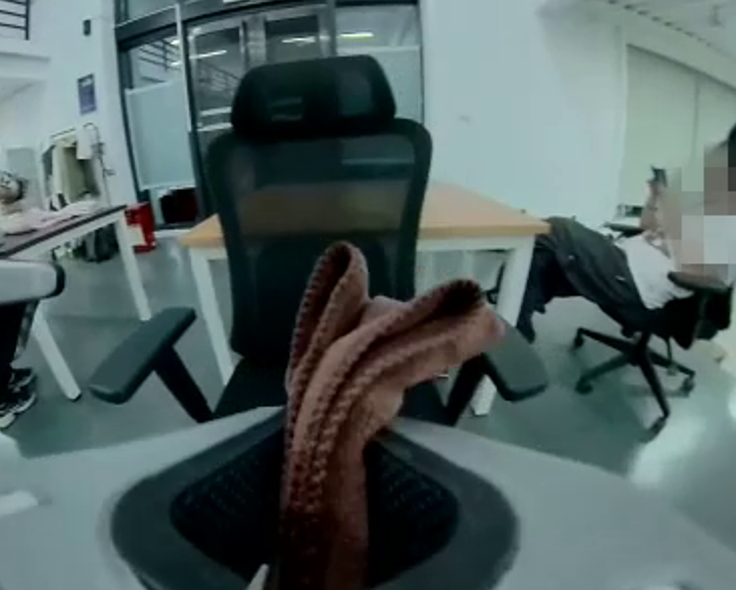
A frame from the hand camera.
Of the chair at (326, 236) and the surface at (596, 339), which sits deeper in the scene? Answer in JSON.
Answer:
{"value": "surface at (596, 339)"}
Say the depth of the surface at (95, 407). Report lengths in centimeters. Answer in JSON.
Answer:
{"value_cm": 99}
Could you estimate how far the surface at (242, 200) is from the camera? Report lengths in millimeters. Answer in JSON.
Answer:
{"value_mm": 610}
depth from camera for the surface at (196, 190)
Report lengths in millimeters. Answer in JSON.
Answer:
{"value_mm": 2958}
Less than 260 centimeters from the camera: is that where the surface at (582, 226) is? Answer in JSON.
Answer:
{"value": true}
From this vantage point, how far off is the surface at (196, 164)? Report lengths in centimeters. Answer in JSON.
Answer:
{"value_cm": 281}
